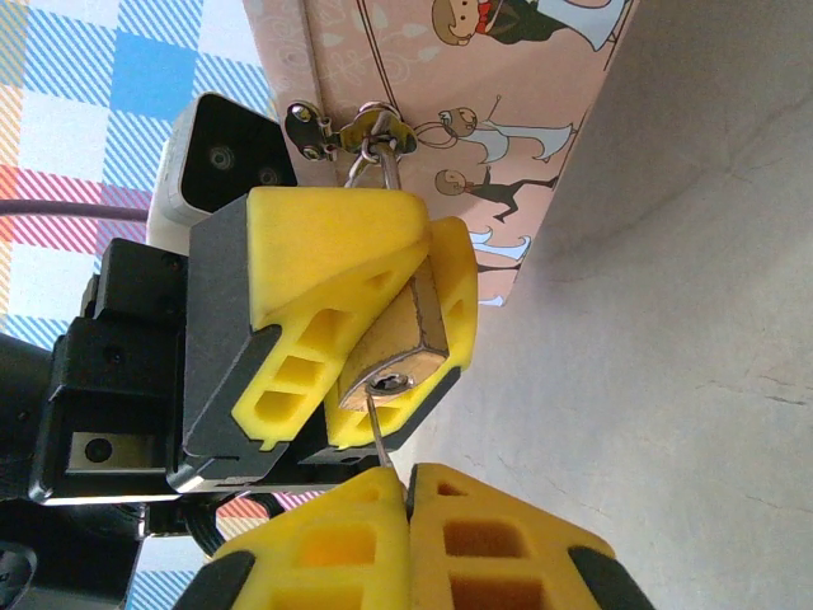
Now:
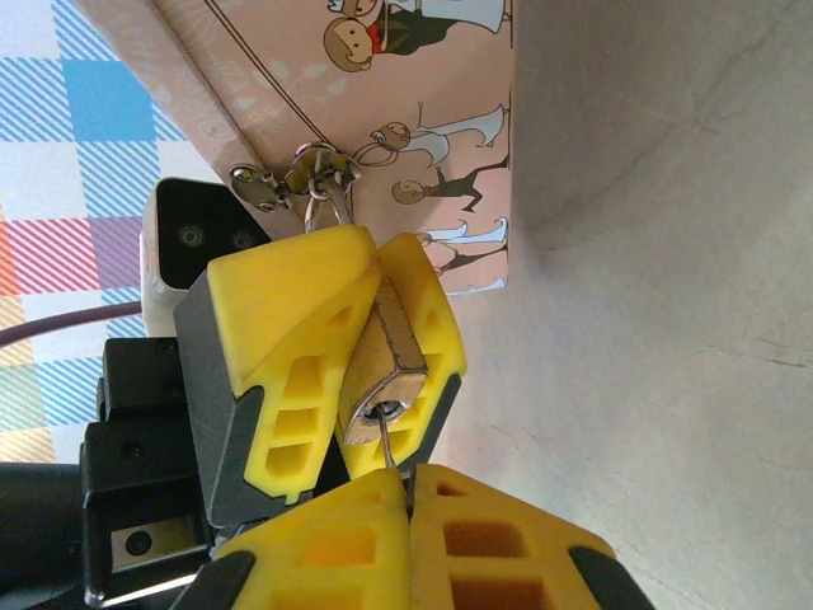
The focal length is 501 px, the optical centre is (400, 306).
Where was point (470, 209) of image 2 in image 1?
[501, 218]
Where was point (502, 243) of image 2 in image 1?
[517, 262]
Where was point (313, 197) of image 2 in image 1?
[362, 157]
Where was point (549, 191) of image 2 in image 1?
[569, 226]
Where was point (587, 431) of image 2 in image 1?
[567, 463]
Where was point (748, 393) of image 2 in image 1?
[743, 429]
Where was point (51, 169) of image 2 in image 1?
[78, 129]
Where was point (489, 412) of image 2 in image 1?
[465, 441]
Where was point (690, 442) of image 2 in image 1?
[675, 477]
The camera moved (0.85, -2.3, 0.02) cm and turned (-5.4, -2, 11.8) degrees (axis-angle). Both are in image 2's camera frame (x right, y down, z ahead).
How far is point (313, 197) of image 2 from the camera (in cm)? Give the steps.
Match in image 1: (362, 157)
Lens distortion: small
With the camera's turn undone = (362, 157) rotated by (5.4, 2, -11.8) degrees = (343, 114)
Parallax in y = 114 - 197 = -83 px
Pixels from centre = 114 - 306 = -192 px
Depth = (focal length * move down - pixels from centre * move ahead) / parallax = (501 * (-2.3) - (-192) * 0.02) / (-83) = (-1152.3 - (-3.84)) / (-83) = -1148.46 / (-83) = 13.8 cm
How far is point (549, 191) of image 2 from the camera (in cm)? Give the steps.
Match in image 1: (569, 226)
Lens distortion: small
With the camera's turn undone = (569, 226) rotated by (5.4, 2, -11.8) degrees = (567, 140)
Parallax in y = 140 - 191 = -51 px
Pixels from centre = 140 - 306 = -166 px
Depth = (focal length * move down - pixels from centre * move ahead) / parallax = (501 * (-2.3) - (-166) * 0.02) / (-51) = (-1152.3 - (-3.32)) / (-51) = -1148.98 / (-51) = 22.5 cm
